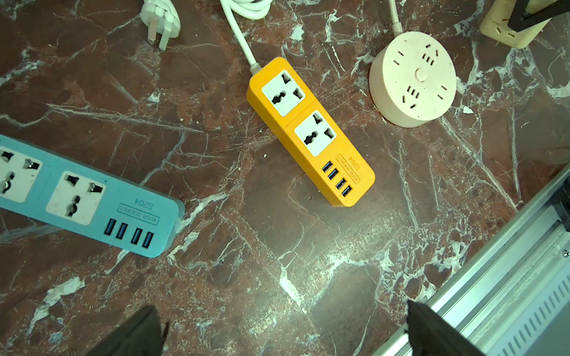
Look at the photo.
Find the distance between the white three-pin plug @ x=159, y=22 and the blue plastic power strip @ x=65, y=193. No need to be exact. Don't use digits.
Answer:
Sixteen centimetres
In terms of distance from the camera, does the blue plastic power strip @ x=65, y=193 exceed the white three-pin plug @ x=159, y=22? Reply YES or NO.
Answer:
NO
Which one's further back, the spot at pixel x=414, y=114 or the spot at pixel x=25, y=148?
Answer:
The spot at pixel x=414, y=114
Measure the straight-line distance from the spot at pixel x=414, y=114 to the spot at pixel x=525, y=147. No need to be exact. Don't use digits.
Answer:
Twenty-one centimetres
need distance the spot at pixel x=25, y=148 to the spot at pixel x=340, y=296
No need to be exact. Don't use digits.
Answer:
Thirty-two centimetres
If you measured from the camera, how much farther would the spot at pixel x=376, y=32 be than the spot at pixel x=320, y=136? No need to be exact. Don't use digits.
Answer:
Six centimetres
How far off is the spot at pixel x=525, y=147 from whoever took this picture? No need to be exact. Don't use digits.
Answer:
Thirty-six centimetres
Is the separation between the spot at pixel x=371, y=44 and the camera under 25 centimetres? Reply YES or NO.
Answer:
NO
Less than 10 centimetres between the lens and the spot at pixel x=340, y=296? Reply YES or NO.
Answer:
NO
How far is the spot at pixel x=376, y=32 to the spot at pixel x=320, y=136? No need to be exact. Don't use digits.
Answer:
Seventeen centimetres
